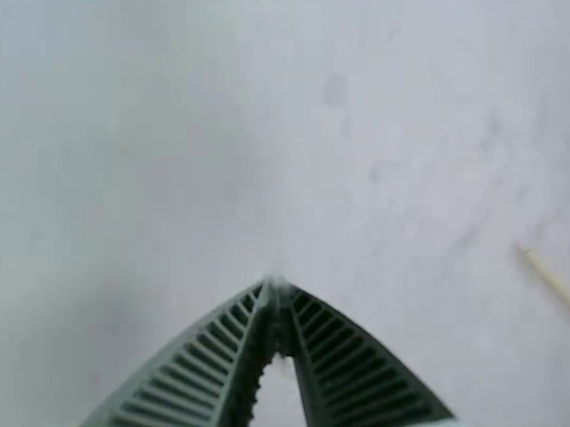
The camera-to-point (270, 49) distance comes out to 218 mm.
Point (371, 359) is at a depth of 97 mm.
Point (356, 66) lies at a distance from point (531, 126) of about 81 mm.
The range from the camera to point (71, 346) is 208 mm.
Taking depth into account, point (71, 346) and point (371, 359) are 157 mm apart.
